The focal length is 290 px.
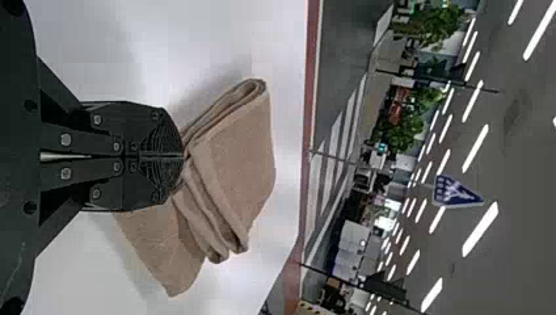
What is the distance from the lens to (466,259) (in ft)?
16.070

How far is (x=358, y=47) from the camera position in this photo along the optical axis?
195.05 inches

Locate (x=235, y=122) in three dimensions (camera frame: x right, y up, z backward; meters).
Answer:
(-0.046, 0.036, -0.307)

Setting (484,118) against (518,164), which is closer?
(518,164)

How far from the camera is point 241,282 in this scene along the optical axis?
1.918ft

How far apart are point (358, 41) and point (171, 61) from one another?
5.129 meters

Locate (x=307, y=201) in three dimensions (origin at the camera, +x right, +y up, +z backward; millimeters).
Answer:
(477, -735, -4632)

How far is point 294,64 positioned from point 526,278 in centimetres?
408.8

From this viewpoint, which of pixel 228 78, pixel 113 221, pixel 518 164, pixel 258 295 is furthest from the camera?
pixel 518 164

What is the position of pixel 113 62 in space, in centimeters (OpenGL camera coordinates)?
(-12.7, 7.2, -21.6)

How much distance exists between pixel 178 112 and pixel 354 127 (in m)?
6.895

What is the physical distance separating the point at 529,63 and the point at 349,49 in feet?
10.646

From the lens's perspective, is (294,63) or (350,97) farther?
(350,97)

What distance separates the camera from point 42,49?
17.4 cm

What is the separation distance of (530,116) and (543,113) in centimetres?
41.9

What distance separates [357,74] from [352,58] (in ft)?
2.601

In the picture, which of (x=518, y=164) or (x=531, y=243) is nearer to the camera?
(x=531, y=243)

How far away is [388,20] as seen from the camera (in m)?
7.235

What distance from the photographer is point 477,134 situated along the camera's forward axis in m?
6.465

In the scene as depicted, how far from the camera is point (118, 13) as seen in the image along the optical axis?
8.18 inches

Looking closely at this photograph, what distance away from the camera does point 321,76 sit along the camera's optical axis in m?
3.566

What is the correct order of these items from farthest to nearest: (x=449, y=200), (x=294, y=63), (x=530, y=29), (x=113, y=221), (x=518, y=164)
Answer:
(x=530, y=29), (x=518, y=164), (x=449, y=200), (x=294, y=63), (x=113, y=221)

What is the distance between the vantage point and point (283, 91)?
497mm
